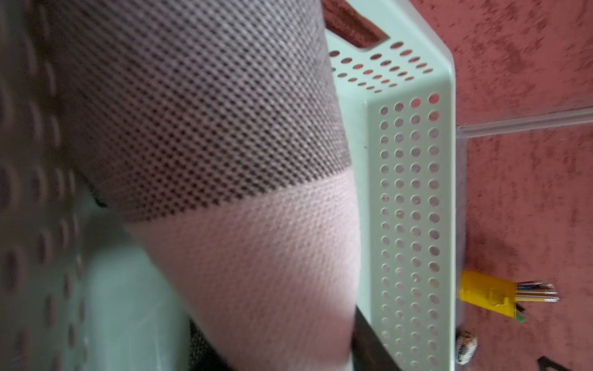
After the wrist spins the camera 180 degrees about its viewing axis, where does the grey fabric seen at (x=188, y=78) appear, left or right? Right.
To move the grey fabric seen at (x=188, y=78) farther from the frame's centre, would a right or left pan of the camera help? Right.
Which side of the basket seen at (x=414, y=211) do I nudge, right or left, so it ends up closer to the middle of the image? Right.
